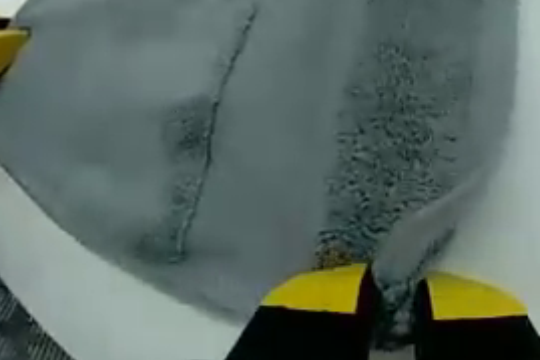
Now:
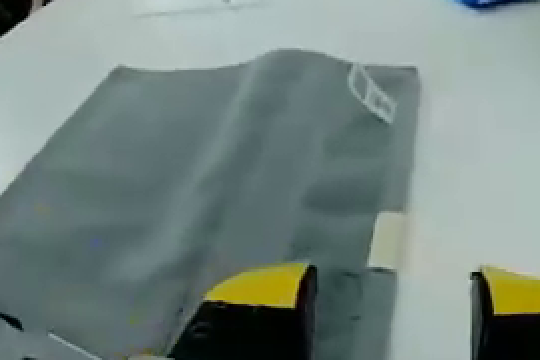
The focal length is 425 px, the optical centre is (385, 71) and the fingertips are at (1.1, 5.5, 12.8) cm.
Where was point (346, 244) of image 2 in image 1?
out of view
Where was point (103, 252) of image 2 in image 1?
out of view
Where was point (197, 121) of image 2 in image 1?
out of view
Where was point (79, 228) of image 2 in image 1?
out of view
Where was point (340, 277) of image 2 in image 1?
out of view
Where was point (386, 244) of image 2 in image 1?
out of view
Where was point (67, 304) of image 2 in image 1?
[110, 65]
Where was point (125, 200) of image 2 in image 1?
out of view
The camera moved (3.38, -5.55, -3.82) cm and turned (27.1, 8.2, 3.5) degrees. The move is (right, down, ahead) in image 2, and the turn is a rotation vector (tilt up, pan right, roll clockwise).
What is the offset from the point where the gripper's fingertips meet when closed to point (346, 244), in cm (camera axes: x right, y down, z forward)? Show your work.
Match in image 1: out of view, so can't triangulate
Estimated depth ~ 22.3 cm
Right of the camera ~ -2.2 cm
Down from the camera ~ 9.6 cm
Offset = (right, down, depth) - fingertips = (-2.2, 9.6, 22.3) - (1.1, 5.5, 12.8) = (-3.3, 4.1, 9.5) cm
Would closing now pinch that exact spot? no
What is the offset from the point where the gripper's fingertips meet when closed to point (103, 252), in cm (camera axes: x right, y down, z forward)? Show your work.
Match in image 1: out of view, so can't triangulate
Estimated depth ~ 21.0 cm
Right of the camera ~ -18.0 cm
Down from the camera ~ 11.5 cm
Offset = (right, down, depth) - fingertips = (-18.0, 11.5, 21.0) - (1.1, 5.5, 12.8) = (-19.1, 6.0, 8.2) cm
Would closing now pinch that exact spot? no
